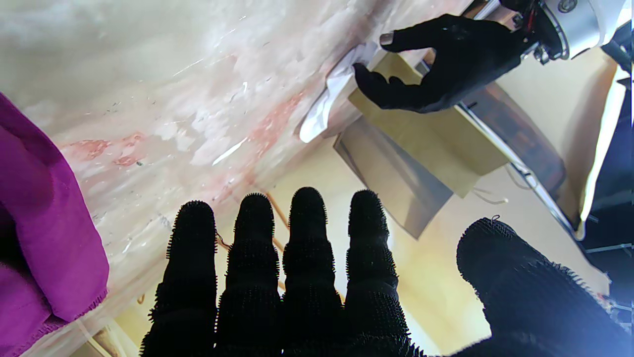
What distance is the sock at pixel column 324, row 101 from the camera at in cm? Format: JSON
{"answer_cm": 38.6}

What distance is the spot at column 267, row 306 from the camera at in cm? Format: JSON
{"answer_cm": 8.5}

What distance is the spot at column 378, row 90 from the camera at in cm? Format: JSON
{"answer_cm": 29.9}

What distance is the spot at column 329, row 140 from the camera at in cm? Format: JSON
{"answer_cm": 76.9}

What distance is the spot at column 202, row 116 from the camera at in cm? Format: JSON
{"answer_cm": 18.7}

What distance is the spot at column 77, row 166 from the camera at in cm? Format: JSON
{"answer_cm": 13.6}

